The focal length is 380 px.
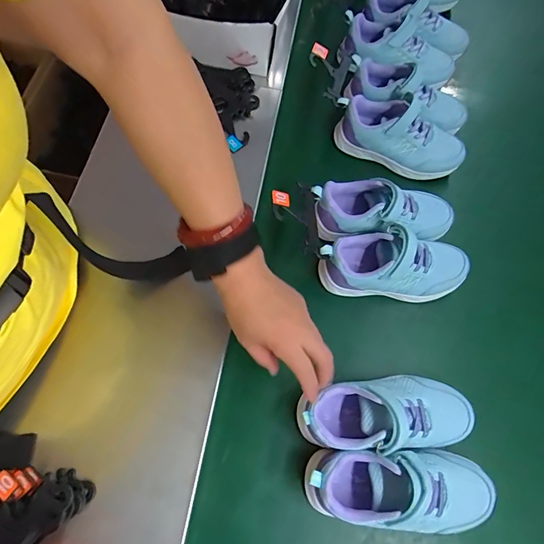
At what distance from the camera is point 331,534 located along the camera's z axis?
0.40 m

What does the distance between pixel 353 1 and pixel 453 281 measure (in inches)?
21.01

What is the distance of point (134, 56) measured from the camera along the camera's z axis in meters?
0.26

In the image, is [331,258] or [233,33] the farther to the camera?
[233,33]

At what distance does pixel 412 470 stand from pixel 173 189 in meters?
0.33

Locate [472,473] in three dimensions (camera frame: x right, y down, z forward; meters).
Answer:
(0.205, 0.207, 0.391)

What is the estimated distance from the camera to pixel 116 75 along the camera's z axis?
0.26 metres

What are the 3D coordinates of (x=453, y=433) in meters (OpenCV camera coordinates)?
(0.195, 0.173, 0.411)

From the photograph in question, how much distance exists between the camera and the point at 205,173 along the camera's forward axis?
304 mm

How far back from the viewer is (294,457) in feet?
1.44

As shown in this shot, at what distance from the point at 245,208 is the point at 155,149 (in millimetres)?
90

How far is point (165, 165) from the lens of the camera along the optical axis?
0.30 metres

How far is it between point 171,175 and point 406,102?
38.4 centimetres

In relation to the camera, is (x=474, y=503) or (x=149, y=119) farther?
(x=474, y=503)

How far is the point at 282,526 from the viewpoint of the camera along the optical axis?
1.357 ft

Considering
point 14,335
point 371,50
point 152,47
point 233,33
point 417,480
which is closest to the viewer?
point 152,47

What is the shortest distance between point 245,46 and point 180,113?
1.143 ft

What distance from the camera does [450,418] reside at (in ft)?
1.36

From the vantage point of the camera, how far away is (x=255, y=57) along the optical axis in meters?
0.57

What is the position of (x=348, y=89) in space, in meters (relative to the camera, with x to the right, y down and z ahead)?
(0.121, -0.291, 0.609)

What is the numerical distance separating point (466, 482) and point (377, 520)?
10.5 cm

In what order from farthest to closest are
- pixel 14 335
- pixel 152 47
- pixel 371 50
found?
1. pixel 371 50
2. pixel 14 335
3. pixel 152 47

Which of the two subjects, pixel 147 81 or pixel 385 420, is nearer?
pixel 147 81
